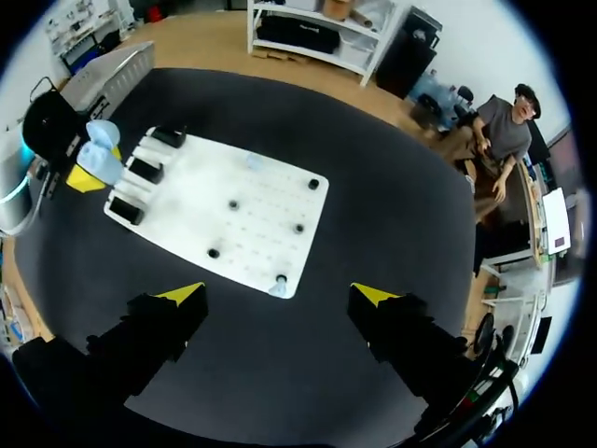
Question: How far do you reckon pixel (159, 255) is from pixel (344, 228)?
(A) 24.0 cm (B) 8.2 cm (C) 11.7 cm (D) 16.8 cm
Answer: (A) 24.0 cm

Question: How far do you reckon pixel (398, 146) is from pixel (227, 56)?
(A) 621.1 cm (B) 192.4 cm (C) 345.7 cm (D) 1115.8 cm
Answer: (B) 192.4 cm

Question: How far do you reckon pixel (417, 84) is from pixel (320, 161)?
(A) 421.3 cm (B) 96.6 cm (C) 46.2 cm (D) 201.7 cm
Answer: (D) 201.7 cm

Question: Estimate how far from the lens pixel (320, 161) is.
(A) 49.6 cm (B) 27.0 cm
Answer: (B) 27.0 cm

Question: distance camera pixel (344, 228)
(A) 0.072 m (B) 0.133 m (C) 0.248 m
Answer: (C) 0.248 m

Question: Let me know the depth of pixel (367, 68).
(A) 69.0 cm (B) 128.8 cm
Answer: (B) 128.8 cm

